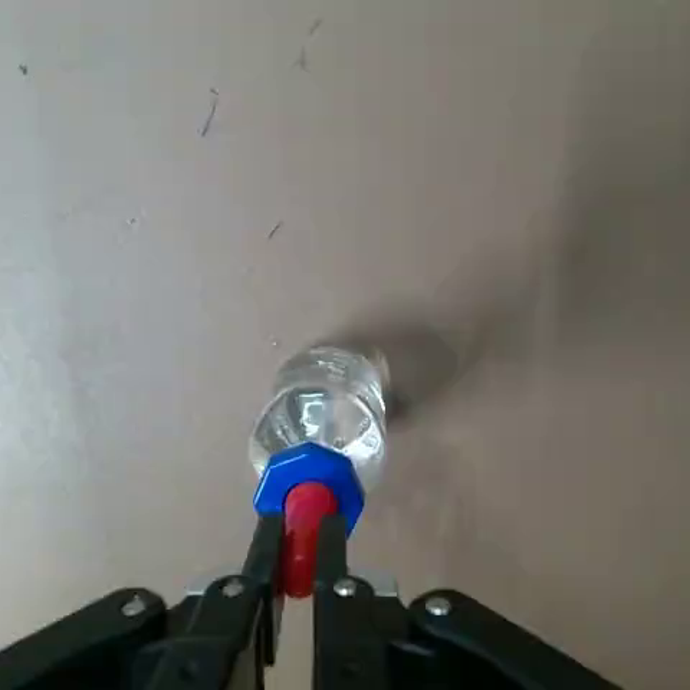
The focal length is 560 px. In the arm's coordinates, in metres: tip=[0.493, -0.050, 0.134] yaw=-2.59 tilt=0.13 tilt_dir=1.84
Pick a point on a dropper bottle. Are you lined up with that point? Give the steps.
Dropper bottle: pixel (318, 419)
Where the gripper would land: (308, 518)
Error right in the image ≈ 0.000 m
Error up in the image ≈ 0.013 m
Image right, in the arm's axes = (cos(yaw), sin(yaw)) = (cos(-2.59), sin(-2.59)) = (-0.852, -0.524)
Image up, in the arm's axes = (-sin(yaw), cos(yaw)) = (0.524, -0.852)
Move = error right * image right + error up * image up = 0.000 * (-0.852, -0.524) + 0.013 * (0.524, -0.852) = (0.007, -0.011) m
Target = tip + move = (0.493, -0.050) + (0.007, -0.011) = (0.500, -0.061) m
Distance to move = sqrt(0.007^2 + (-0.011)^2) = 0.013 m
Lined up (within 0.02 m)? 0.013 < 0.02, so yes
